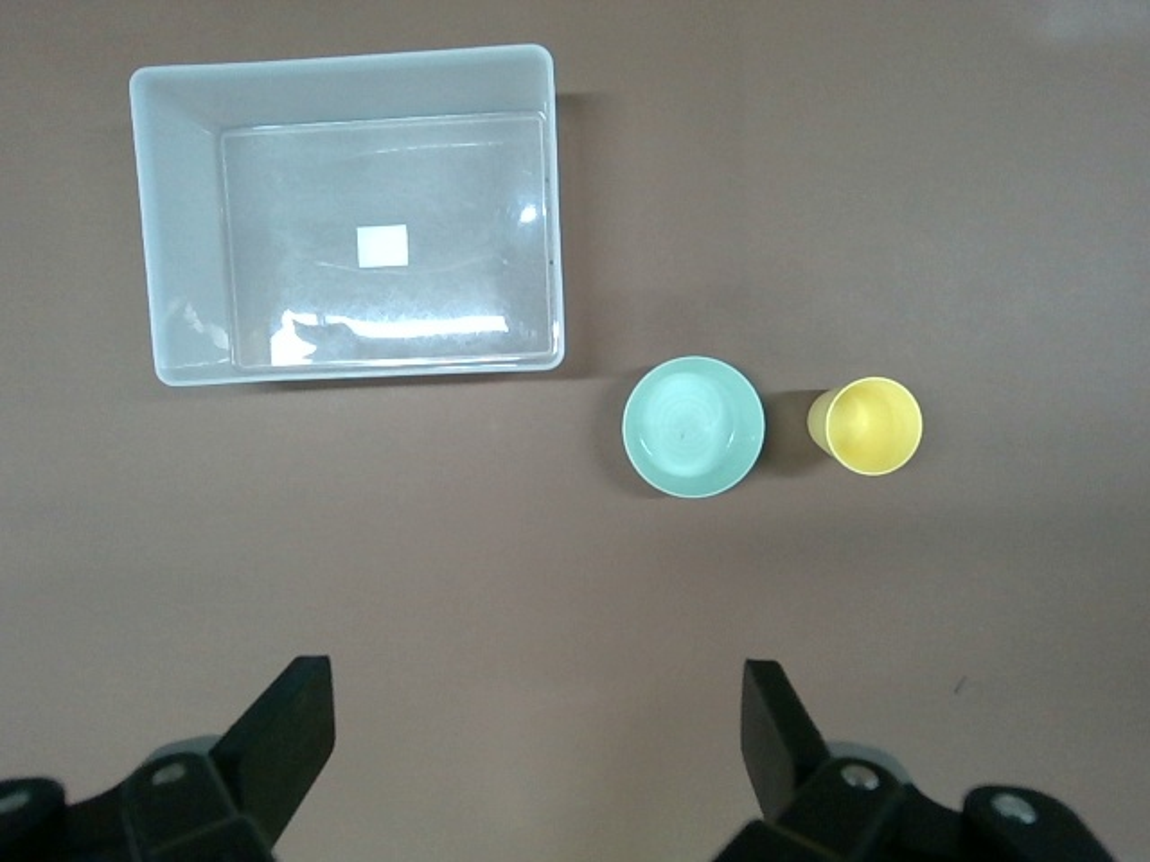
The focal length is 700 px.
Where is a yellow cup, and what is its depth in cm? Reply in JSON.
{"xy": [865, 422], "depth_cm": 59.6}
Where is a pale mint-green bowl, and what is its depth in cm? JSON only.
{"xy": [692, 417], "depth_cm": 63.1}
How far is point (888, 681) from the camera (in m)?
0.65
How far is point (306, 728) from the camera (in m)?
0.14
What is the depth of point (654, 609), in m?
0.65
